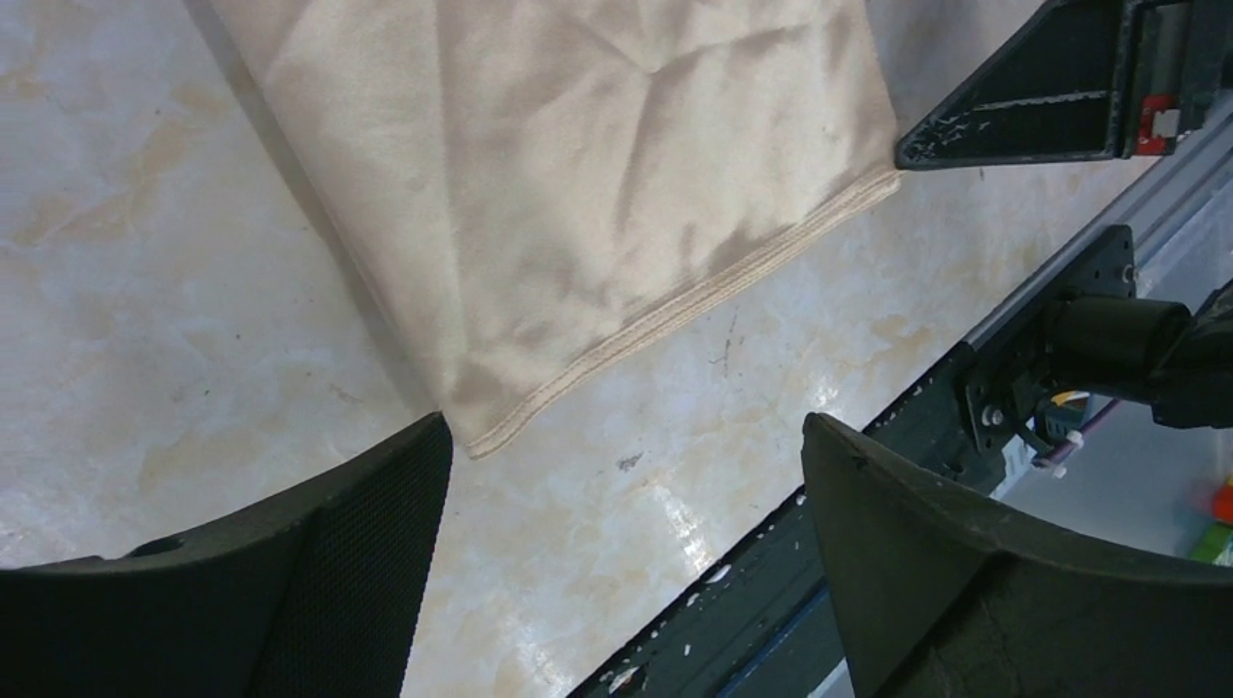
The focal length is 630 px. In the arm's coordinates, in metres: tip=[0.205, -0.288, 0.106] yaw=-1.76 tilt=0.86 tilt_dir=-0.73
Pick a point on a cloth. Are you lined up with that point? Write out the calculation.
Cloth: pixel (579, 159)
Spot straight below the gripper: (496, 366)
Offset right in the image ≈ 0.032 m
Offset up in the image ≈ 0.074 m
Image right, in the arm's axes = (cos(yaw), sin(yaw)) = (cos(-1.76), sin(-1.76)) = (-0.188, -0.982)
Image up, in the arm's axes = (-sin(yaw), cos(yaw)) = (0.982, -0.188)
Move = offset right × image right + offset up × image up = 0.032 × (-0.188, -0.982) + 0.074 × (0.982, -0.188) = (0.067, -0.045) m
Goal = tip + move = (0.205, -0.288) + (0.067, -0.045) = (0.272, -0.333) m
Distance to move = √(0.067² + (-0.045)²) = 0.081 m
Lined up (within 0.02 m)? 0.081 ≥ 0.02, so no
